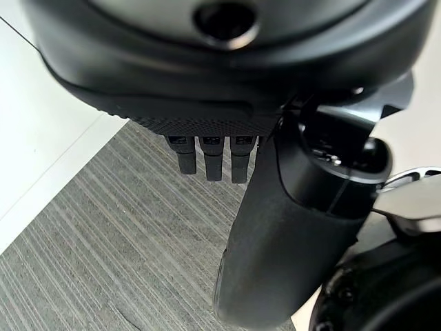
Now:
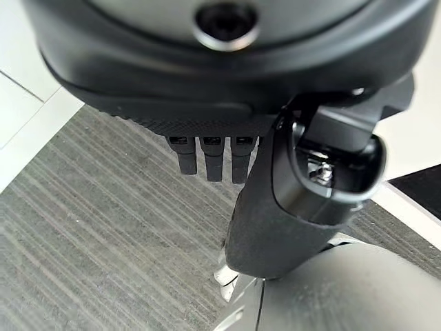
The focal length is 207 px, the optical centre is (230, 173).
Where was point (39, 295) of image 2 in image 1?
[87, 275]
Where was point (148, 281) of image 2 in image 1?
[180, 271]
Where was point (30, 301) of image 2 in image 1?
[79, 279]
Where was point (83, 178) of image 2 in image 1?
[131, 174]
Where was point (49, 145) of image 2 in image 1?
[107, 146]
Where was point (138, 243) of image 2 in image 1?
[173, 235]
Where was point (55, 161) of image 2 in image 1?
[110, 159]
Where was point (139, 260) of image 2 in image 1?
[173, 250]
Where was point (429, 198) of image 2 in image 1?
out of view
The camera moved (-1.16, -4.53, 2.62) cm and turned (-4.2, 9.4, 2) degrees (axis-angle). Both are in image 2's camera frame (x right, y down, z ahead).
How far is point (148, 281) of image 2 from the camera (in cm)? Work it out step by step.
Same point in image 1: (180, 271)
Lens distortion: small
Without the rotation = (180, 271) rotated by (4.2, -9.4, -2) degrees = (148, 260)
Shift in y = 260 − 281 = -21 px
Pixels from centre = 260 − 173 = 87 px
Depth = (focal length × move down − pixels from centre × move ahead) / shift = (207 × (-4.53) − 87 × 2.62) / (-21) = (-937.71 − 227.94) / (-21) = -1165.65 / (-21) = 55.5 cm
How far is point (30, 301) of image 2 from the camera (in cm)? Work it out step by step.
Same point in image 1: (79, 279)
Lens distortion: too large to triangulate
Depth by eye ≈ 54.3 cm
